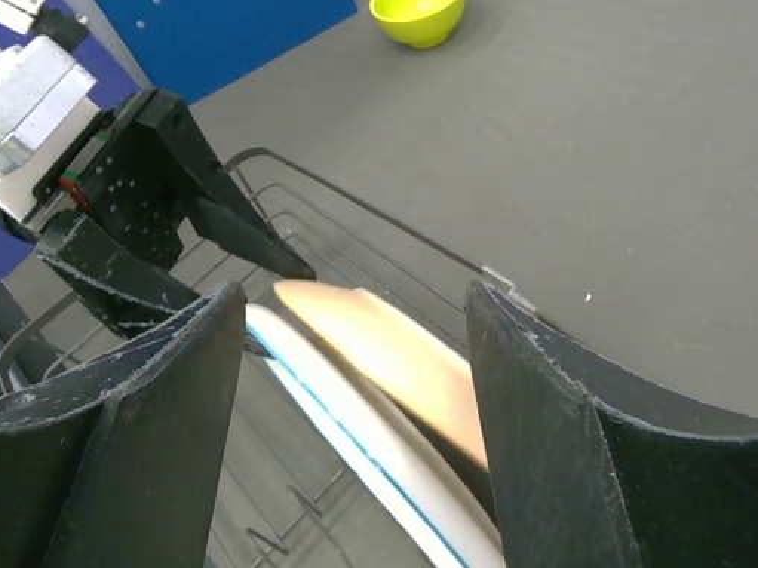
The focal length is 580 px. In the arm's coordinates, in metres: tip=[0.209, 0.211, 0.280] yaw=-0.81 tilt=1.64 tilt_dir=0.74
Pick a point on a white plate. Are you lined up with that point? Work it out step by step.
White plate: pixel (407, 475)
Going straight down, the gripper lands at: (425, 427)
Offset right in the image ≈ -0.007 m
Offset up in the image ≈ -0.019 m
Image right, in the arm's axes = (cos(yaw), sin(yaw)) = (cos(-0.81), sin(-0.81)) = (0.689, -0.724)
Image up, in the arm's axes = (-sin(yaw), cos(yaw)) = (0.724, 0.689)
Move = offset right · image right + offset up · image up = -0.007 · (0.689, -0.724) + (-0.019) · (0.724, 0.689) = (-0.019, -0.008) m
Target = tip + move = (0.209, 0.211) + (-0.019, -0.008) = (0.190, 0.203) m
Distance to move = √((-0.019)² + (-0.008)²) = 0.021 m
Lined up (within 0.02 m)? 0.021 ≥ 0.02, so no
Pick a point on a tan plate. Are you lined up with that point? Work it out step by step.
Tan plate: pixel (380, 341)
Going straight down, the gripper lands at: (425, 427)
Offset right in the image ≈ -0.014 m
Offset up in the image ≈ 0.034 m
Image right, in the arm's axes = (cos(yaw), sin(yaw)) = (cos(-0.81), sin(-0.81)) = (0.689, -0.724)
Image up, in the arm's axes = (-sin(yaw), cos(yaw)) = (0.724, 0.689)
Move = offset right · image right + offset up · image up = -0.014 · (0.689, -0.724) + 0.034 · (0.724, 0.689) = (0.015, 0.034) m
Target = tip + move = (0.209, 0.211) + (0.015, 0.034) = (0.224, 0.245) m
Distance to move = √(0.015² + 0.034²) = 0.037 m
Lined up (within 0.02 m)? 0.037 ≥ 0.02, so no
